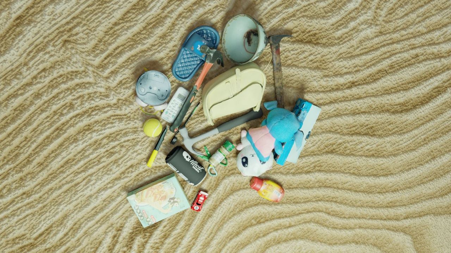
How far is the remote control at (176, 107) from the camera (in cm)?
114.5
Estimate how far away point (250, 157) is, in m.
1.141
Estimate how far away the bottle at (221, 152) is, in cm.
119.2
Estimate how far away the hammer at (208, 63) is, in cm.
111.1
